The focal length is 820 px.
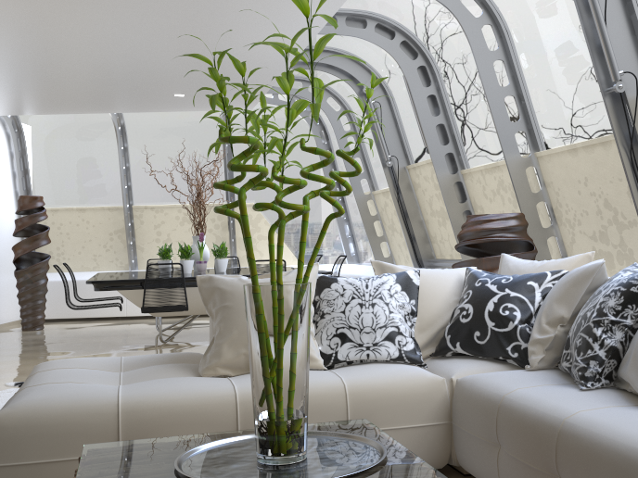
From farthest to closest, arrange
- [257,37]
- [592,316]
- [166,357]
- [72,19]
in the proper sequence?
[257,37], [72,19], [166,357], [592,316]

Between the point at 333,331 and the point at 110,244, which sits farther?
the point at 110,244

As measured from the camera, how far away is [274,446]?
7.84 feet

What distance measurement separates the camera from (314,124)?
40.1ft

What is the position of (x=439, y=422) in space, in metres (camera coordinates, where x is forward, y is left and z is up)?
(3.55, -0.52, -0.79)

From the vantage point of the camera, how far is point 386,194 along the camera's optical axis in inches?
411

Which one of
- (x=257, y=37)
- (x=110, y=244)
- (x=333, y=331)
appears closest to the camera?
(x=333, y=331)

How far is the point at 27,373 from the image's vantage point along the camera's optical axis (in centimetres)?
736

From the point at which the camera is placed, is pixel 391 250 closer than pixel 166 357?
No

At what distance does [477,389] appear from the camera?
3350mm

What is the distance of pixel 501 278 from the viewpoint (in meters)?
3.95

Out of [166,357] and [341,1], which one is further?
[341,1]

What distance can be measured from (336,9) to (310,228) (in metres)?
6.65

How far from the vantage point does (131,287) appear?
8.34 metres

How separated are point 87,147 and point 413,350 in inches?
385

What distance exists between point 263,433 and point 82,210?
36.0 feet

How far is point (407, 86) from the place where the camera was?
799cm

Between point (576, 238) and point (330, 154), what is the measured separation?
4.27 meters

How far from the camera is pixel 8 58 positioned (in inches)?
314

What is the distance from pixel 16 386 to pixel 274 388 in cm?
488

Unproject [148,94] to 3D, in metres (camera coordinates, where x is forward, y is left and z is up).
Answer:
(9.91, 2.02, 1.73)

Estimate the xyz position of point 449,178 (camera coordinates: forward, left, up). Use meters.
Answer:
(7.96, -1.27, 0.59)

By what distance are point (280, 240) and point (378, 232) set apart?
899cm
